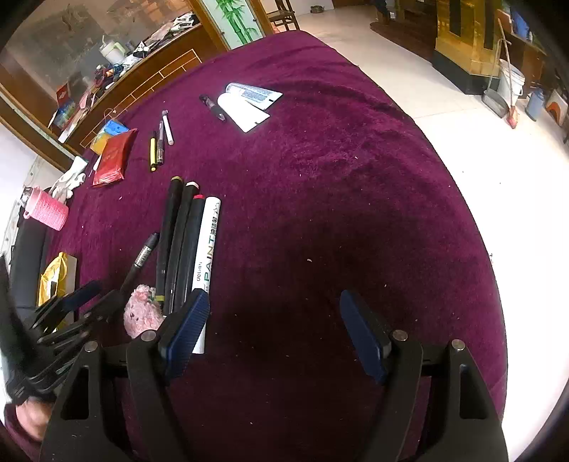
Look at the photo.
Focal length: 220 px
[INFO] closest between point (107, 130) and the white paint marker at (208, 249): the white paint marker at (208, 249)
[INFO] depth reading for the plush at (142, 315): 166 mm
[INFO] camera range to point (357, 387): 116 mm
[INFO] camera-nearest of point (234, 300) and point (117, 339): point (234, 300)
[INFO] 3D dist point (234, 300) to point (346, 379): 107 mm
